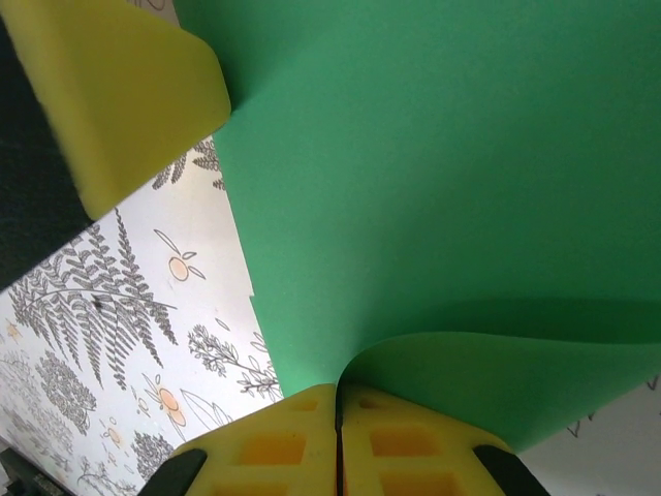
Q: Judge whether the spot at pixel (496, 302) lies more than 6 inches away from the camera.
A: no
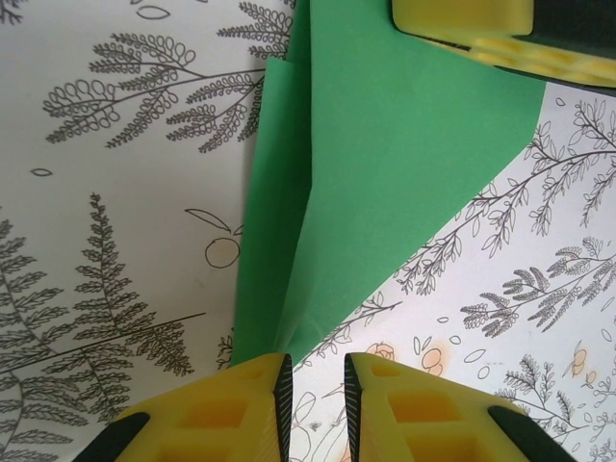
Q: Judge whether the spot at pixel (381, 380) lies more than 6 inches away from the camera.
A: no
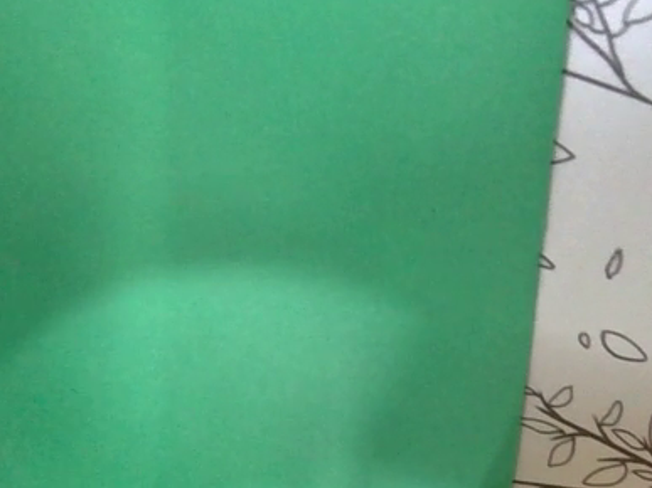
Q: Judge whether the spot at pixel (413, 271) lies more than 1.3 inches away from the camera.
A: yes
